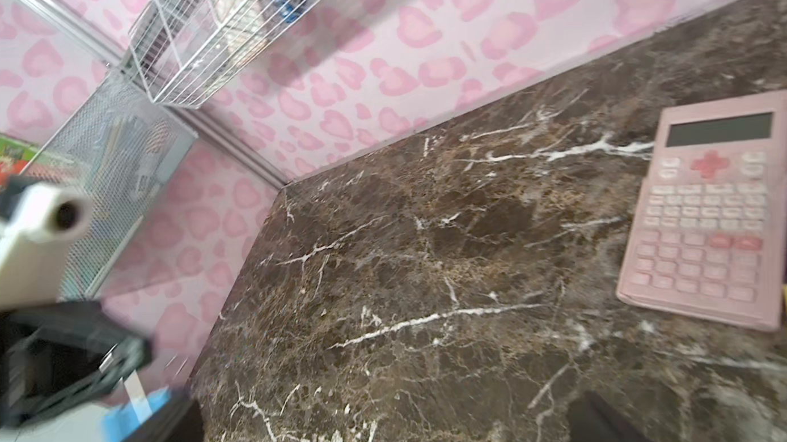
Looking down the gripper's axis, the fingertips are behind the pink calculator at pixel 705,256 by 0.146m.
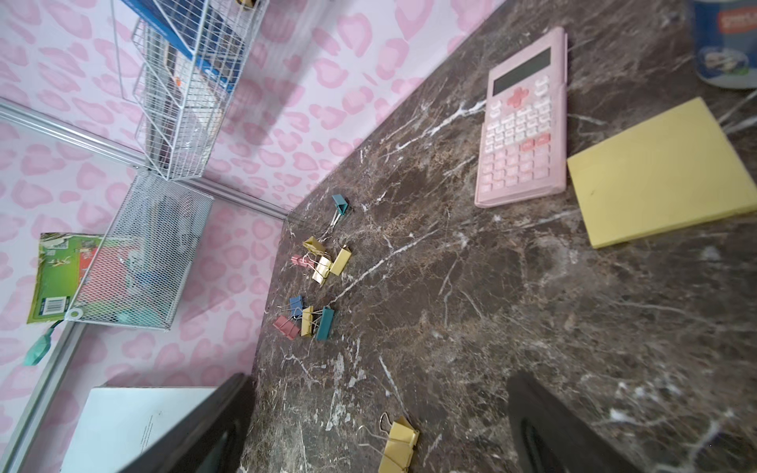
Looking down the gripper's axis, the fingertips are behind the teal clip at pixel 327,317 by 0.301m.
